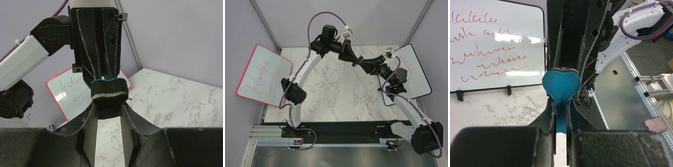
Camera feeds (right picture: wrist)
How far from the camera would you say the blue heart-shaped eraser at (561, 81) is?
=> 130 mm
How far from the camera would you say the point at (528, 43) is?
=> 509 mm
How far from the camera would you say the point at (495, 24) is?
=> 451 mm
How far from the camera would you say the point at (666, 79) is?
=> 917 mm
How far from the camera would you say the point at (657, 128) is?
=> 717 mm
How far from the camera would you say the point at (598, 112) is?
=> 625 mm
